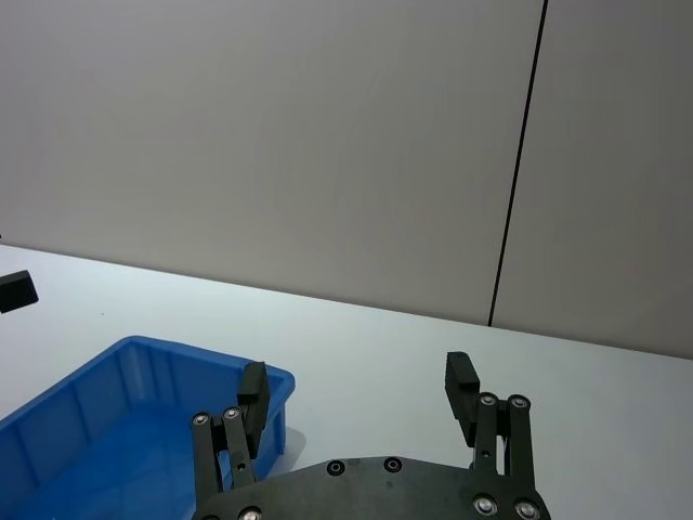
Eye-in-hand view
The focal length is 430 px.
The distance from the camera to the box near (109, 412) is 38.5 cm.
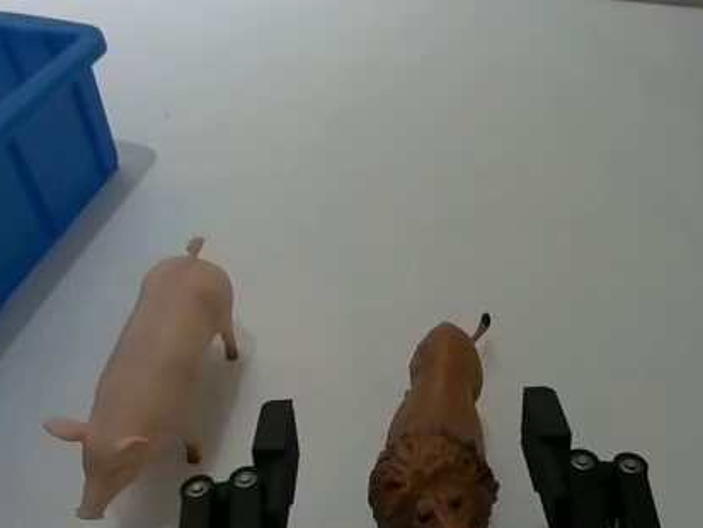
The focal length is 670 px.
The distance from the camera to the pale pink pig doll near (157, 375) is 20.8 cm.
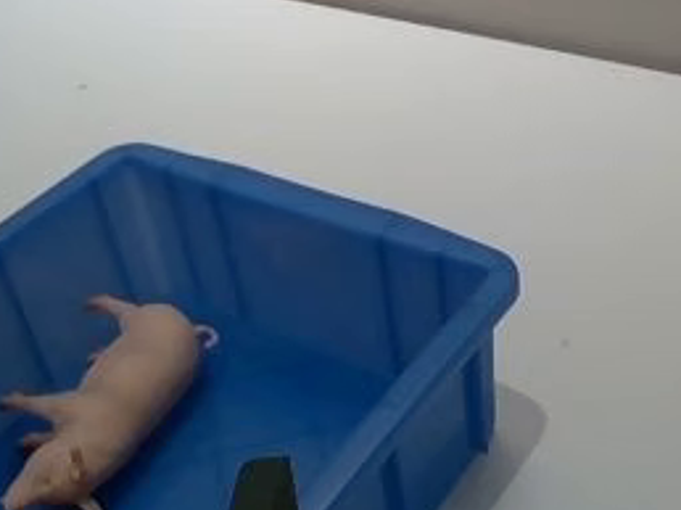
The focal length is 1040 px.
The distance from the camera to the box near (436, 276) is 35.1 cm.
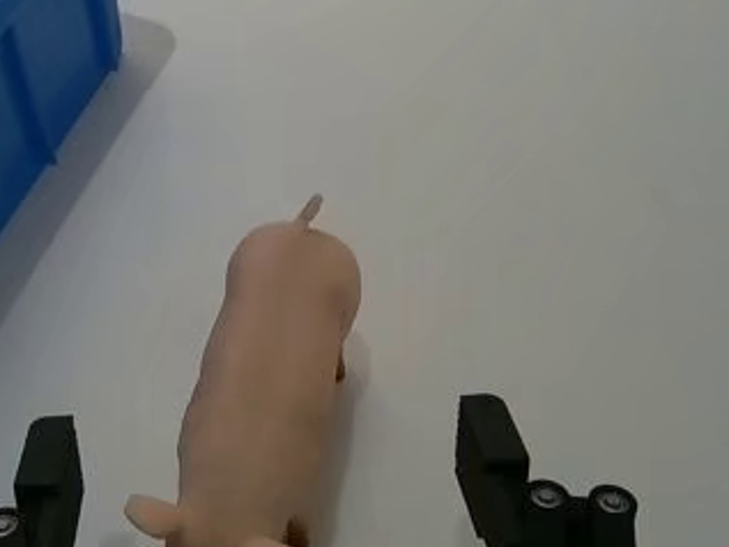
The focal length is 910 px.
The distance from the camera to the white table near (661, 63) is 32.2 cm.
